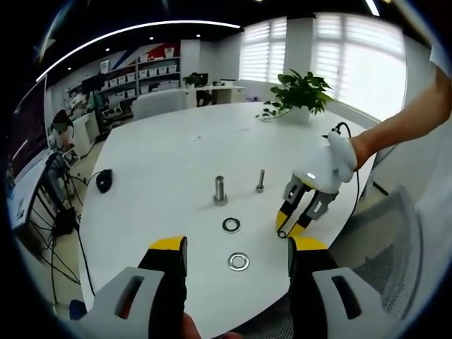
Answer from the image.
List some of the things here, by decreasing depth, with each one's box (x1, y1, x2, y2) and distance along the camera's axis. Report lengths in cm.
- white storage box: [148, 68, 157, 76]; 277.4 cm
- white storage box: [165, 47, 174, 59]; 270.9 cm
- white office chair: [131, 90, 187, 121]; 89.7 cm
- green potted plant: [256, 69, 332, 123]; 77.3 cm
- metal bolt: [256, 170, 265, 193]; 36.2 cm
- metal bolt: [213, 176, 227, 206]; 32.2 cm
- metal washer: [228, 252, 249, 271]; 21.7 cm

